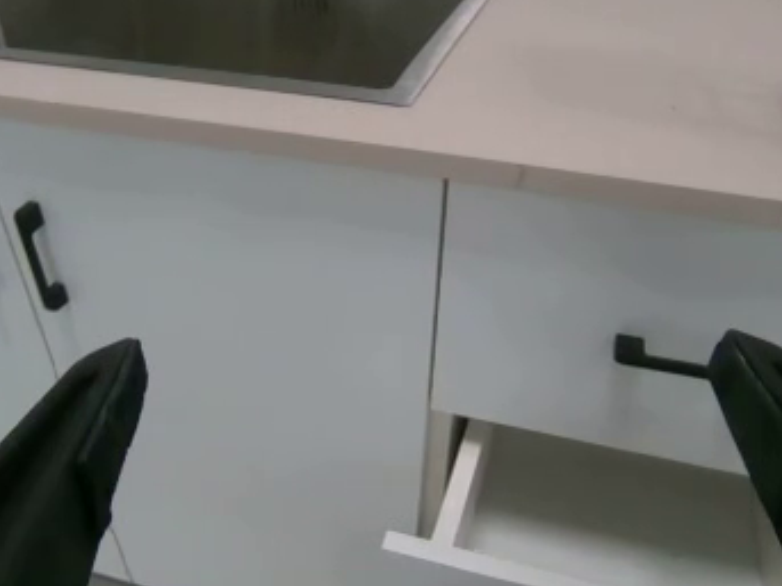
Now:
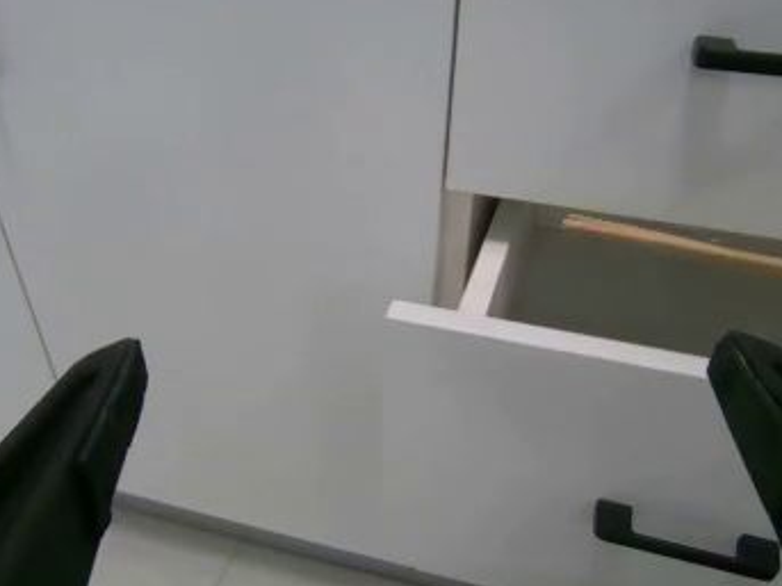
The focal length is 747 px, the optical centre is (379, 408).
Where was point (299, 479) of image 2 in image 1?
out of view
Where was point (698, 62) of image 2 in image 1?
[617, 357]
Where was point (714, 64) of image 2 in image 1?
[628, 361]
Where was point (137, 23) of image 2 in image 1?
[187, 280]
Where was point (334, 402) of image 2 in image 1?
[339, 541]
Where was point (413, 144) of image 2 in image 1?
[406, 378]
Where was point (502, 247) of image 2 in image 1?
[476, 448]
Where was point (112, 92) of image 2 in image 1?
[164, 321]
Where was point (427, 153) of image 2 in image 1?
[416, 385]
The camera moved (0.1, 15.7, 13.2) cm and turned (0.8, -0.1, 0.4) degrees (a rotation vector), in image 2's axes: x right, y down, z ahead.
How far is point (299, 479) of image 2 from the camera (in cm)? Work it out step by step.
Match in image 1: out of view, so can't triangulate
Depth: about 73.1 cm
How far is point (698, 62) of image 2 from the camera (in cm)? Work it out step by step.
Match in image 1: (617, 357)
Lens distortion: small
With the camera's turn undone = (617, 357) rotated by (-0.8, 0.1, -0.4) degrees = (618, 366)
Shift in y = 366 - 62 = 304 px
Pixels from centre = 366 - 408 = -42 px
Depth = (focal length * move down - pixels from centre * move ahead) / shift = (747 * 15.7 - (-42) * 13.2) / 304 = (11727.9 - (-554.4)) / 304 = 12282.3 / 304 = 40.4 cm
